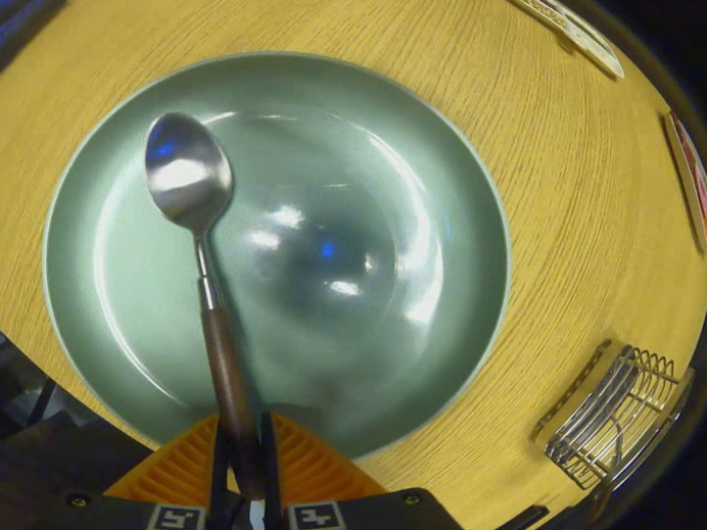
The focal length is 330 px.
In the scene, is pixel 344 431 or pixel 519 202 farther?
pixel 519 202

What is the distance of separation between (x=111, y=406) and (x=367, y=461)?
0.141 metres

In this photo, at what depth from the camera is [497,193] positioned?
13.4 centimetres

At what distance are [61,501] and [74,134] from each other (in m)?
0.217

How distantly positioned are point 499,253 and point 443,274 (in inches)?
1.10

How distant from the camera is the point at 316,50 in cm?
15.6

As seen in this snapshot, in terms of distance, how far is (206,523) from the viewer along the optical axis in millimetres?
51

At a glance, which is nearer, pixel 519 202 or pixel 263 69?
pixel 263 69

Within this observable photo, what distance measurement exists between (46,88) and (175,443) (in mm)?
277

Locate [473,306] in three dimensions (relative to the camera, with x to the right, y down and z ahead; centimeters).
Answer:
(5.5, 2.0, 14.3)

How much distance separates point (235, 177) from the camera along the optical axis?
14.0cm

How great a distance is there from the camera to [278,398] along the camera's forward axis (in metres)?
0.139

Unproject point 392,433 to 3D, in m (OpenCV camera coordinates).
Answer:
(0.023, 0.084, 0.133)

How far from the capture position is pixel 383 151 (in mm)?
147

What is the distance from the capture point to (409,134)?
0.145 m

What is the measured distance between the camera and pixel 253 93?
0.438 feet

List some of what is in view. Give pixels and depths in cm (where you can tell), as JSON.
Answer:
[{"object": "wire holder", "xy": [613, 411]}, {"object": "spoon", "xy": [199, 242], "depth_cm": 13.1}, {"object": "tabletop", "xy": [506, 79]}, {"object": "plate", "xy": [404, 160], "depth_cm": 14.8}]
